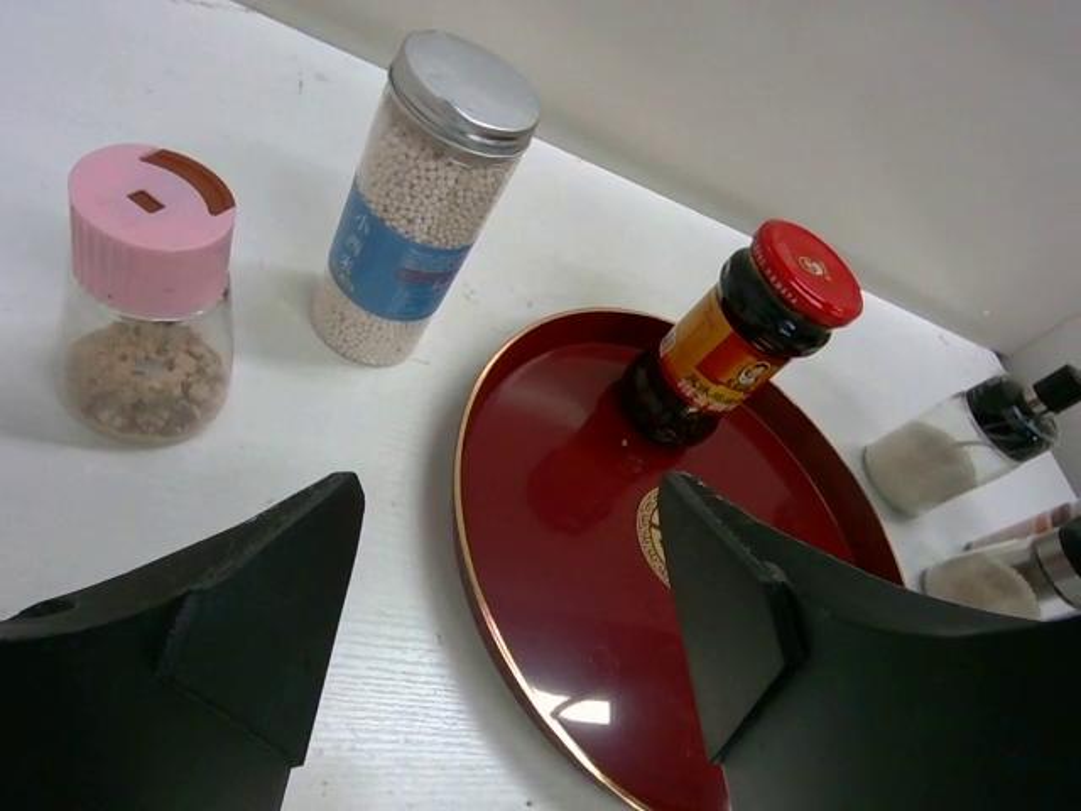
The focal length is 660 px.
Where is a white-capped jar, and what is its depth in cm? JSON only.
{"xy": [460, 114], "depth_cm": 23.3}
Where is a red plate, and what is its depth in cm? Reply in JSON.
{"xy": [561, 556], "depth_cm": 32.9}
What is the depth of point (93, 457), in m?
0.256
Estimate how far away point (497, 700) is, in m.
0.278
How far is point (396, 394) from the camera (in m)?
0.339
